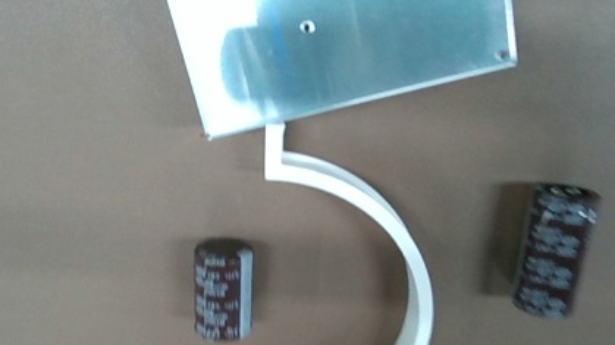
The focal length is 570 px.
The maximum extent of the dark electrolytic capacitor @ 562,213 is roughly 6.5 centimetres.
